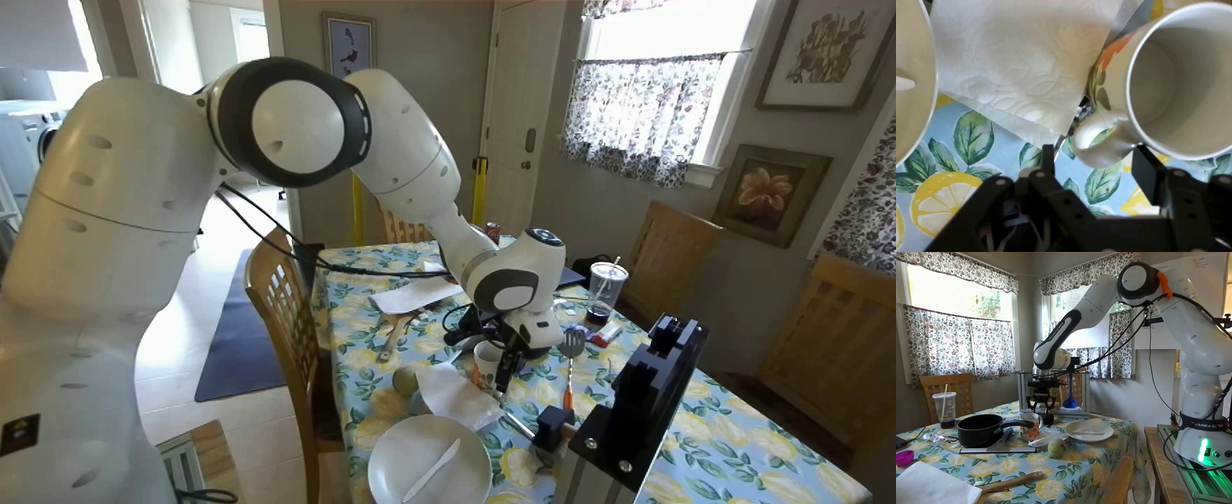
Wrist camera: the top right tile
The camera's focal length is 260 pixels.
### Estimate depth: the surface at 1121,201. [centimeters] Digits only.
27.1

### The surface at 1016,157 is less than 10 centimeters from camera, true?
no

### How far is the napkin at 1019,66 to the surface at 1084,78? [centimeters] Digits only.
5.6

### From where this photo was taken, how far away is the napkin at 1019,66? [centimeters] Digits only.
21.3

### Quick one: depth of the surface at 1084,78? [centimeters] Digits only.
22.2

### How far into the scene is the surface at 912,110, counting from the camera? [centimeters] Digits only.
20.0

